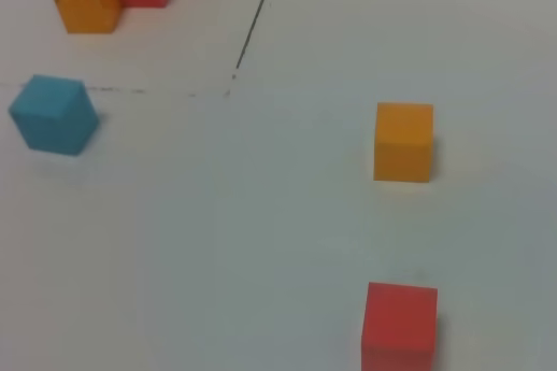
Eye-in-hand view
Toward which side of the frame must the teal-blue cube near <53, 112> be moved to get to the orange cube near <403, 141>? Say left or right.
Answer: Right.
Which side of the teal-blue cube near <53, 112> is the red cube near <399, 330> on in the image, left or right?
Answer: Right.
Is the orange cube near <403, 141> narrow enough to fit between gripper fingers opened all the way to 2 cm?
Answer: No.
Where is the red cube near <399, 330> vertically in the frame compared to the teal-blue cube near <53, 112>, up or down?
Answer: Down.
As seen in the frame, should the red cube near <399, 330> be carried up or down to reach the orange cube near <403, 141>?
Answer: Up.
